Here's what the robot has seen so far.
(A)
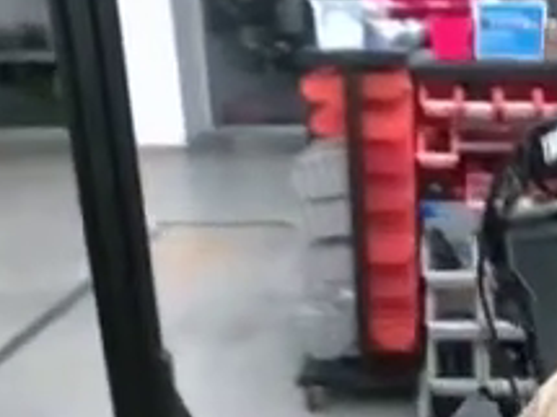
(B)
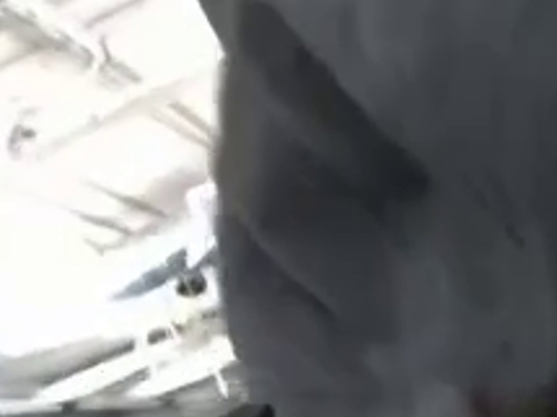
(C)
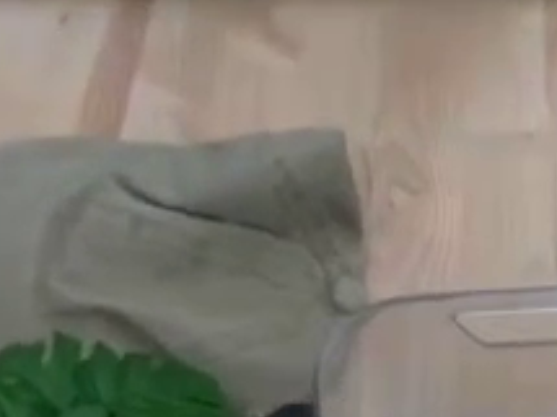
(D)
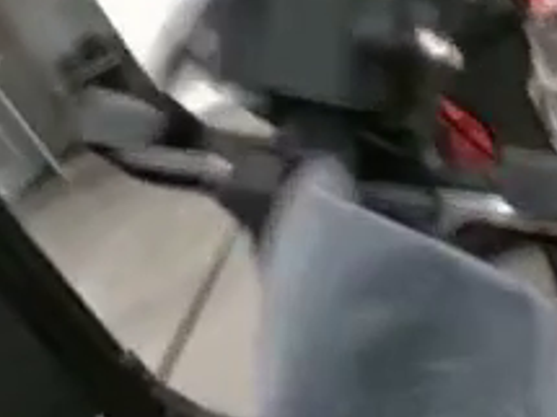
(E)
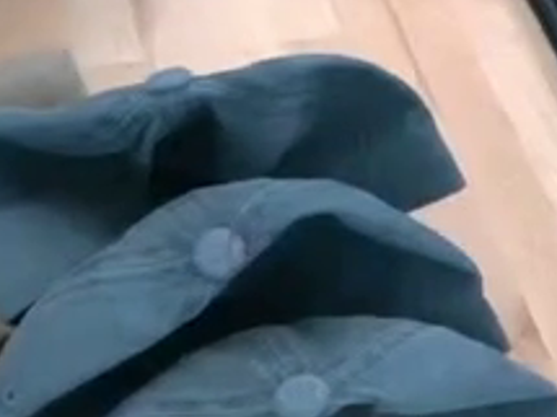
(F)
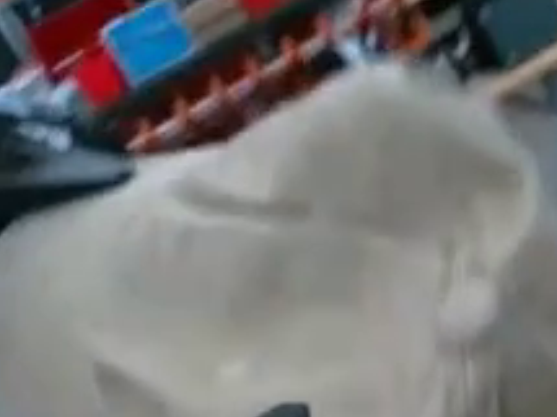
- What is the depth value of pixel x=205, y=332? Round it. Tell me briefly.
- Approximately 0.3 m.
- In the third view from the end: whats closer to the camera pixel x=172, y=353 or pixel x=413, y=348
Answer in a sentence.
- Pixel x=413, y=348 is the nearer one.
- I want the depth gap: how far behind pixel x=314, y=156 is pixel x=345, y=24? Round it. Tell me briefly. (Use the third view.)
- Just about 0.1 m.
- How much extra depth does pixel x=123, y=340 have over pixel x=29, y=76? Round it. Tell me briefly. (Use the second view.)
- Roughly 1.8 m.
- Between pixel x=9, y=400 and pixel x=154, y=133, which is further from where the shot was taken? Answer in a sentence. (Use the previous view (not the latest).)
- Pixel x=154, y=133 is farther.
